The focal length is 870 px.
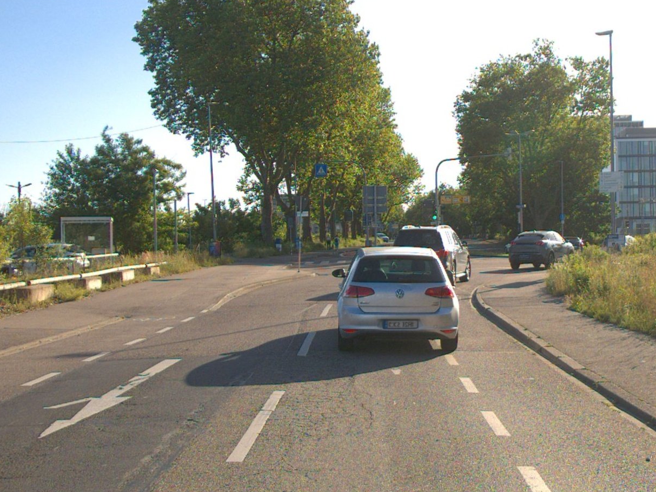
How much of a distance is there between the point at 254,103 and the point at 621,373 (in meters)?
55.3

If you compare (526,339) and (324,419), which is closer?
(324,419)

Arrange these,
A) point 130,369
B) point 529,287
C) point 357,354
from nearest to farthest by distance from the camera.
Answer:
point 130,369, point 357,354, point 529,287

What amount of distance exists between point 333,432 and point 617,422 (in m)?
2.52

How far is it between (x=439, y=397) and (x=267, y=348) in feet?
15.0

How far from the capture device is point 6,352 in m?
13.9

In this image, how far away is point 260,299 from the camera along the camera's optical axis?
23644mm

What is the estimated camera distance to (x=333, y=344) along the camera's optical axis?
43.2 ft

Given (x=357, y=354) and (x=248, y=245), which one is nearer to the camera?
(x=357, y=354)

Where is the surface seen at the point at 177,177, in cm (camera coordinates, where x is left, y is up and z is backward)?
(826, 358, -4888)

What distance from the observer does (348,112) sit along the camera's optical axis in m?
67.9

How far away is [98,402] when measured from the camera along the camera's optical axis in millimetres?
8889

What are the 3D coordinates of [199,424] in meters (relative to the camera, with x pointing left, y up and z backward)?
(1.10, -1.46, -7.62)

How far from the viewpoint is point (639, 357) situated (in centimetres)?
1092

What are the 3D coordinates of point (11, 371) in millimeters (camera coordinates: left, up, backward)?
(4071, -1540, -11602)

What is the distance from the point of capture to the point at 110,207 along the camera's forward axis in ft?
147

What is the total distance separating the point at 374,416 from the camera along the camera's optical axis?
7876mm

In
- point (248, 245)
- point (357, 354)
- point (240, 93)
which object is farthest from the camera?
point (248, 245)

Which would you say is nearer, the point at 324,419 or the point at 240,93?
the point at 324,419

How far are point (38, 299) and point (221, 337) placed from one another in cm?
868

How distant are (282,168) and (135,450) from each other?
68817 mm

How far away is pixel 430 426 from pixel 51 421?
3450 millimetres

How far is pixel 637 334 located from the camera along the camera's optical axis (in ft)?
43.1
